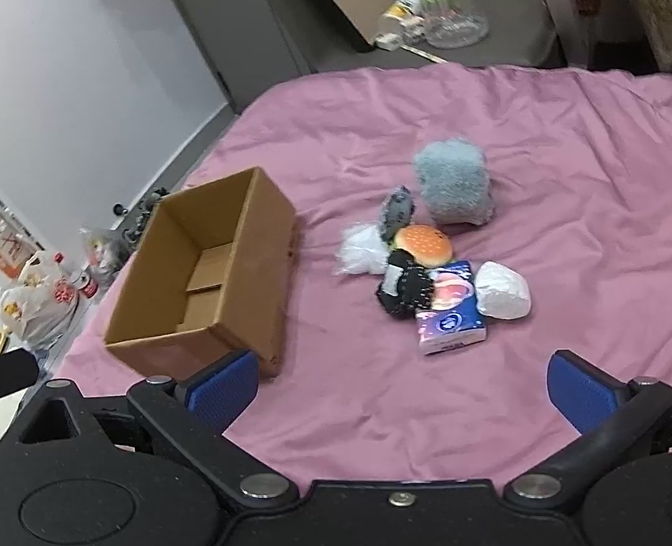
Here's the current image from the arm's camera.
Input: From the camera, how far is the blue-grey fluffy plush in cm?
Output: 39
Input: Depth estimate for the mauve-pink bedsheet at (607, 216), please. (in cm)
Output: 36
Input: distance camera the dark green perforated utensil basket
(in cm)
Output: no dark green perforated utensil basket in this image
Input: Can you see a blue-and-pink printed tissue pack? (Y/N)
Output: Y
Input: More than 50 centimetres between the camera and point (598, 224)? (Y/N)
Output: N
Input: At which pixel can you see the tan-and-orange burger toy, and how far away, in cm?
Output: (424, 249), 40 centimetres
